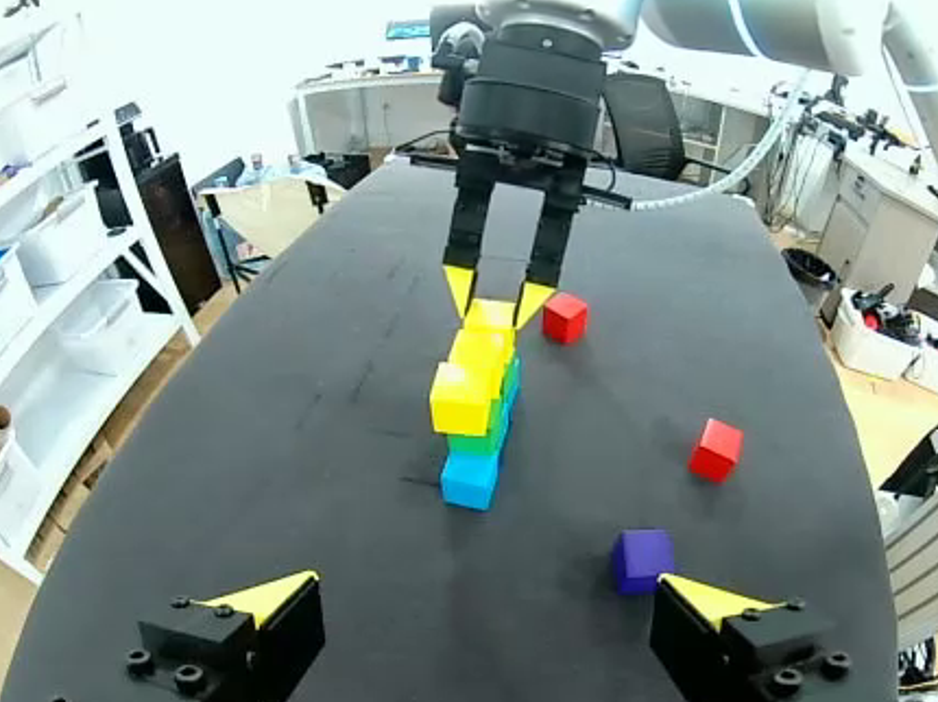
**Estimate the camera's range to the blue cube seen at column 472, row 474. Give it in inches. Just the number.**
11.2

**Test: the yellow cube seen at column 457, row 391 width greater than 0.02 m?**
yes

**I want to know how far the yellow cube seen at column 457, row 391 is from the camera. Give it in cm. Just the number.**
25.2

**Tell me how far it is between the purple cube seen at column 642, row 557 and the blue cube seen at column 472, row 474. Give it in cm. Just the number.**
11.6

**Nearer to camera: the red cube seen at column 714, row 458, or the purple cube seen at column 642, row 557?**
purple cube

